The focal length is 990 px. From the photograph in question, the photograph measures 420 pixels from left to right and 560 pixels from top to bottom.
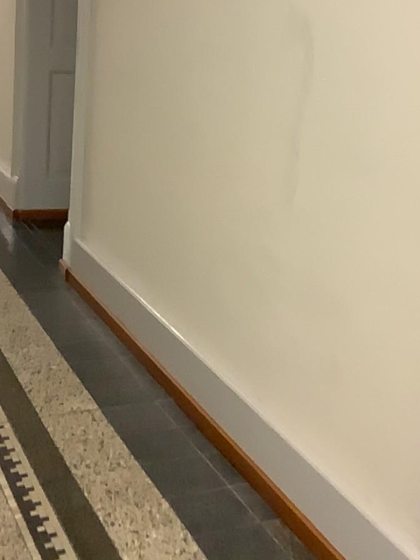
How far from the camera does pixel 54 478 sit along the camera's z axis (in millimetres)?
2897

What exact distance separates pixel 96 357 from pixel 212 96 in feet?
3.85

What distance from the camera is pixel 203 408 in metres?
3.27

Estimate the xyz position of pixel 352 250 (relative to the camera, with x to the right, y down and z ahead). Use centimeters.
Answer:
(35, -7, 242)

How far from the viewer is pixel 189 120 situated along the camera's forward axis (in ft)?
10.9

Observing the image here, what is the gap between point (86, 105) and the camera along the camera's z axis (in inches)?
170

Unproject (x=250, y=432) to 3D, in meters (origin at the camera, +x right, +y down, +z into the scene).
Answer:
(0.12, 0.43, 2.93)

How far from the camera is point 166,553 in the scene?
2.57 meters

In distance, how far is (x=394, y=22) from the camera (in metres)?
2.19

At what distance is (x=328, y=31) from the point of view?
245 centimetres

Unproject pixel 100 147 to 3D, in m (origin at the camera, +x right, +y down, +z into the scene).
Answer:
(-0.47, -0.57, 4.23)

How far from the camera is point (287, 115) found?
2681 millimetres

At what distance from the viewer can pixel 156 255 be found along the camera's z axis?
3.67m
